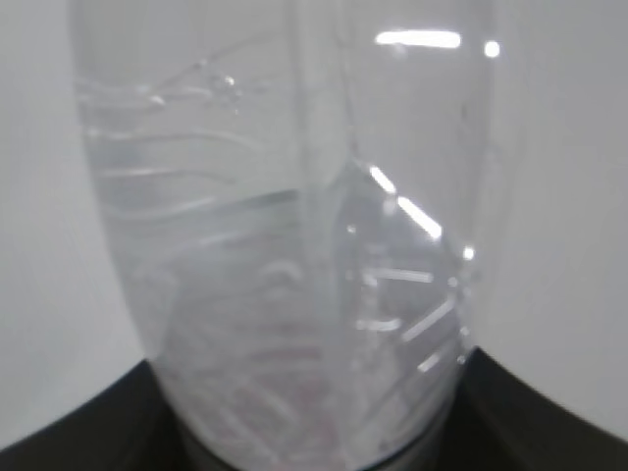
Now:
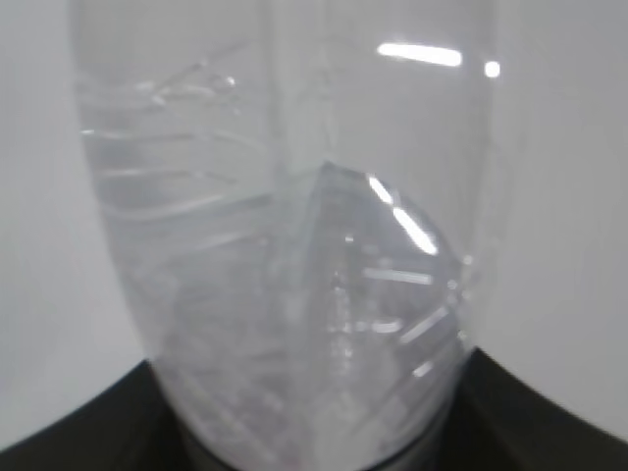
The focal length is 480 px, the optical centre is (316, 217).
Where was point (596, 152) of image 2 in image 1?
[607, 135]
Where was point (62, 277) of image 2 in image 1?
[78, 286]
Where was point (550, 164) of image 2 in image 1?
[561, 150]
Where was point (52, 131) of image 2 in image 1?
[61, 144]
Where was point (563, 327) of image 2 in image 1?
[581, 314]
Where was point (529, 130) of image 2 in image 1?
[537, 116]
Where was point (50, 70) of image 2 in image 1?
[56, 83]
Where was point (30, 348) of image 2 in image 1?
[50, 358]
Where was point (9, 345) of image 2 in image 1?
[28, 356]
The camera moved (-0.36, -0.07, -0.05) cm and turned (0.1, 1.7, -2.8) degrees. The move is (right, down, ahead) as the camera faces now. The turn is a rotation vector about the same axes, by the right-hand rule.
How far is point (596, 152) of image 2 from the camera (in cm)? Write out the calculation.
Same point in image 1: (607, 135)
Lens distortion: small
Without the rotation = (607, 135) rotated by (-0.1, -1.7, 2.8) degrees = (591, 151)
Parallax in x = 591 - 596 = -5 px, too small to triangulate
Estimated depth ≈ 33.4 cm
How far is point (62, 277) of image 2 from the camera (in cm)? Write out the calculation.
Same point in image 1: (78, 286)
Lens distortion: small
Without the rotation = (78, 286) rotated by (-0.1, -1.7, 2.8) degrees = (57, 276)
Parallax in x = 57 - 62 = -5 px, too small to triangulate
Estimated depth ≈ 32.2 cm
